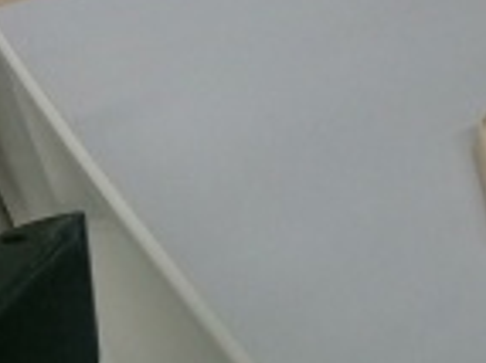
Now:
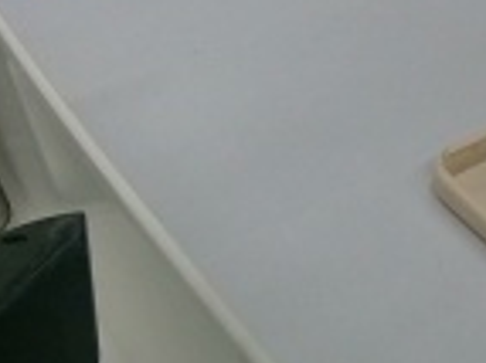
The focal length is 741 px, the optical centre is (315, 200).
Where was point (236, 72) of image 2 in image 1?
[235, 89]
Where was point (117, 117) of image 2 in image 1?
[117, 132]
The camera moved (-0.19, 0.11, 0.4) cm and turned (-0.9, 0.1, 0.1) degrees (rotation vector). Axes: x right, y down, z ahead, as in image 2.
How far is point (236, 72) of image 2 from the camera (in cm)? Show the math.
Same point in image 1: (235, 89)
Lens distortion: small
With the camera's turn undone = (235, 89) rotated by (0.9, -0.1, -0.1) degrees = (233, 77)
Parallax in y = 77 - 72 = 5 px, too small to triangulate
Depth ≈ 33.5 cm
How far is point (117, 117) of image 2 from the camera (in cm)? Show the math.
Same point in image 1: (117, 132)
Lens distortion: small
With the camera's turn undone = (117, 132) rotated by (0.9, -0.1, -0.1) degrees = (115, 121)
Parallax in y = 121 - 117 = 4 px, too small to triangulate
Depth ≈ 30.9 cm
